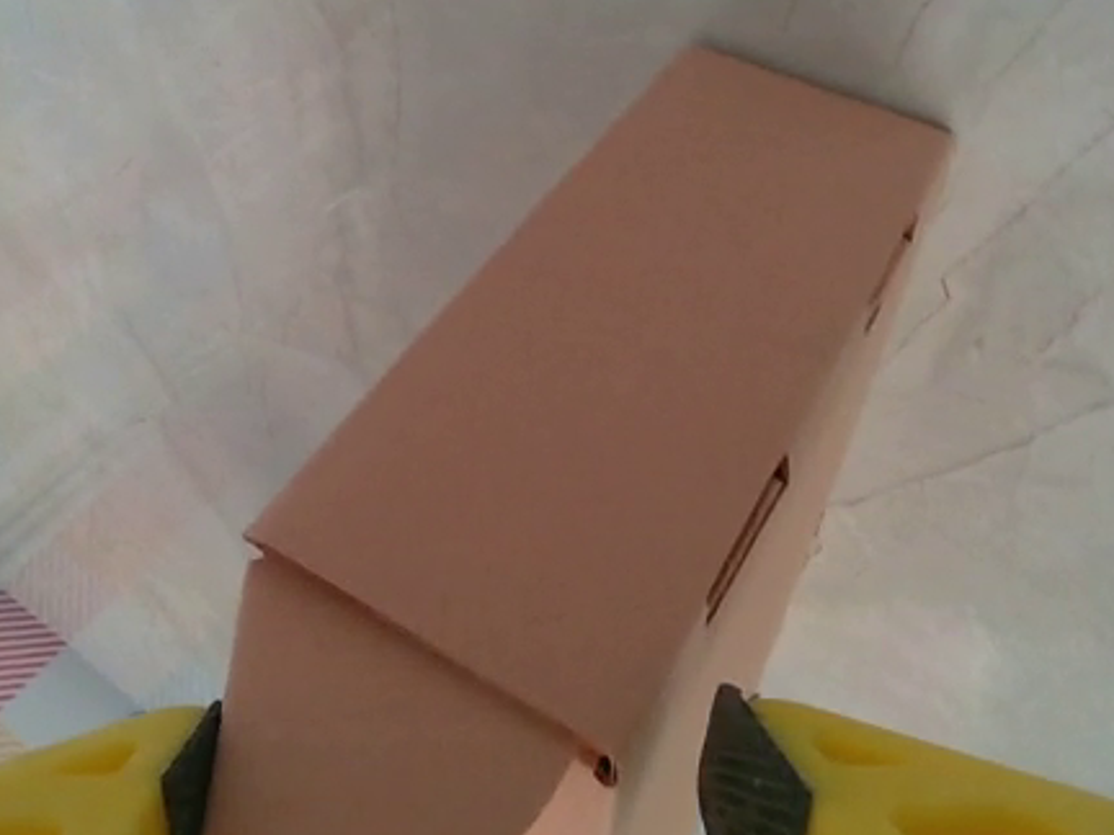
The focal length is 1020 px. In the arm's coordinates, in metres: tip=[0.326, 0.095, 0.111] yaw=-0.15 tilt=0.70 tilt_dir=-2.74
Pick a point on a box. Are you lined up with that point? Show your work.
Box: pixel (547, 537)
Where the gripper would land, going straight down: (871, 197)
Error right in the picture ≈ -0.004 m
Error up in the picture ≈ 0.013 m, ignoring height (the point only appears below the landing spot because of the viewpoint)
Picture right, in the arm's axes = (cos(yaw), sin(yaw)) = (cos(-0.15), sin(-0.15)) = (0.989, -0.149)
Picture up, in the arm's axes = (-sin(yaw), cos(yaw)) = (0.149, 0.989)
Move = error right × picture right + error up × picture up = -0.004 × (0.989, -0.149) + 0.013 × (0.149, 0.989) = (-0.002, 0.013) m
New position = tip + move = (0.326, 0.095) + (-0.002, 0.013) = (0.324, 0.108) m
Distance to move = √((-0.002)² + 0.013²) = 0.013 m
Lined up (within 0.02 m)? 0.013 < 0.02, so yes
